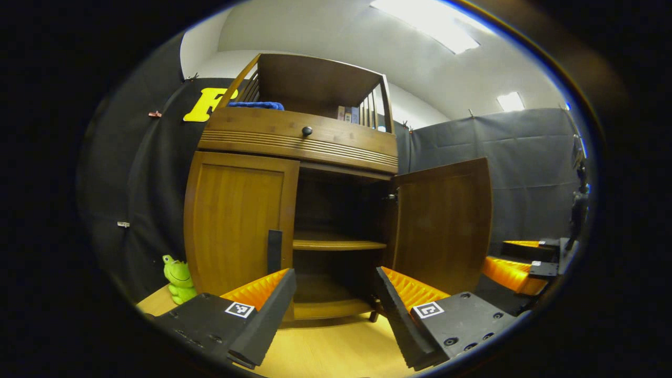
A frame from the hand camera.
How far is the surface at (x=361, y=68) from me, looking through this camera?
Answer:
58.3 centimeters
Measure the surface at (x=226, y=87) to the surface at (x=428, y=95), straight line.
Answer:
249.4 centimeters
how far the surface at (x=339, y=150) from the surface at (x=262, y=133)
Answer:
20.7 centimeters
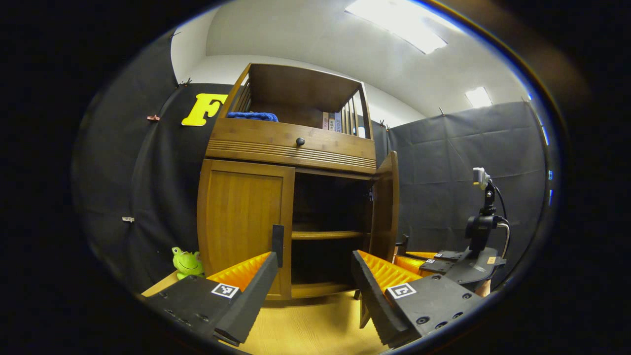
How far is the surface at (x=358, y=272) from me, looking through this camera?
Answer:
11.3 centimeters
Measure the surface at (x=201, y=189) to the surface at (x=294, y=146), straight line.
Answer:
31.0 centimeters
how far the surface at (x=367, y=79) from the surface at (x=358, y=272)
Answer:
253.4 centimeters
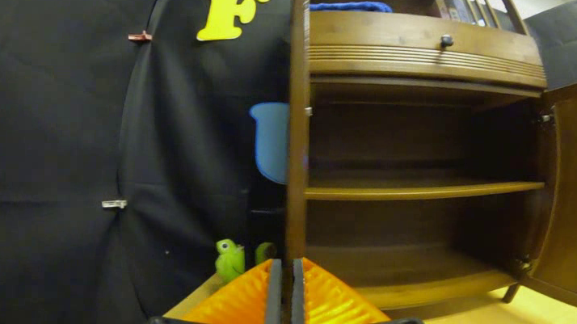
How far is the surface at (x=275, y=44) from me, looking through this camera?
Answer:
85.6 centimeters
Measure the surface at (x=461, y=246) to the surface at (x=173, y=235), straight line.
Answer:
102.2 centimeters
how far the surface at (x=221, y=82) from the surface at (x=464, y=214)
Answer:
99.7 centimeters
